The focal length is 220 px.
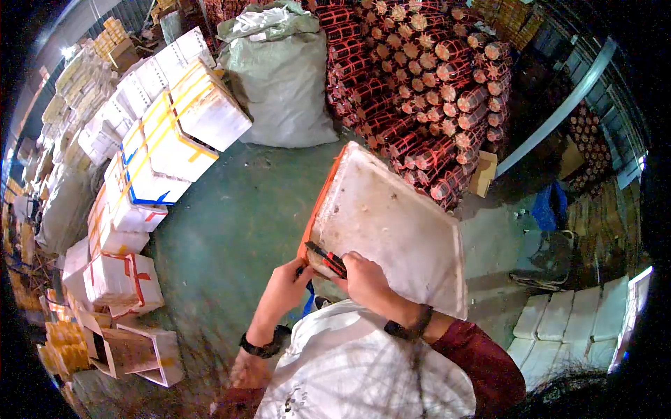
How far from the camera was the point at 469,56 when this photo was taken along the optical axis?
107.5 cm

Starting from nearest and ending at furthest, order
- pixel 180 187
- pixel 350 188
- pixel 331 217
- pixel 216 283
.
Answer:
pixel 331 217, pixel 350 188, pixel 180 187, pixel 216 283

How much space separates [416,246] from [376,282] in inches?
12.17

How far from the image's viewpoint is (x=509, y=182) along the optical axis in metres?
1.620

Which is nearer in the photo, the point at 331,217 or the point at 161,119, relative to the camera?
the point at 331,217

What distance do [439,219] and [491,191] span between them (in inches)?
60.56

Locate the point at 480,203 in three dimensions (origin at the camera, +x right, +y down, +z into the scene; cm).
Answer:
(147.7, -2.4, 172.0)

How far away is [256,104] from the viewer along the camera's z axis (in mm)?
1323

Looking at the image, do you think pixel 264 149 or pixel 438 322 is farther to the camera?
pixel 264 149

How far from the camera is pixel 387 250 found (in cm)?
56.8

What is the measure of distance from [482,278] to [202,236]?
2.730 m

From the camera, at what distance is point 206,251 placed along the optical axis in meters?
1.563

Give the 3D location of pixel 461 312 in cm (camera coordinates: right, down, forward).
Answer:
(43.3, 35.1, 53.9)

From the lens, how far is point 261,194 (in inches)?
68.05

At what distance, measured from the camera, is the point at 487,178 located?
5.378 feet

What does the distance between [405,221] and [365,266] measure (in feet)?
1.086

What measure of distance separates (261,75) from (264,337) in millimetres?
1338

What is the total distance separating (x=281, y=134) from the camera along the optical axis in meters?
1.642

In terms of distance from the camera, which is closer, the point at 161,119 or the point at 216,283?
the point at 161,119

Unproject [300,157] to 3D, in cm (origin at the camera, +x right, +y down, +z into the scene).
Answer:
(-25.1, -43.0, 186.4)

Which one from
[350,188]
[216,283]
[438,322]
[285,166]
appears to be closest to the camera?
[438,322]

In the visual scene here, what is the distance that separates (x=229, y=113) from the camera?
1.144 metres

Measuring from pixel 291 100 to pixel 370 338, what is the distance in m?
1.442
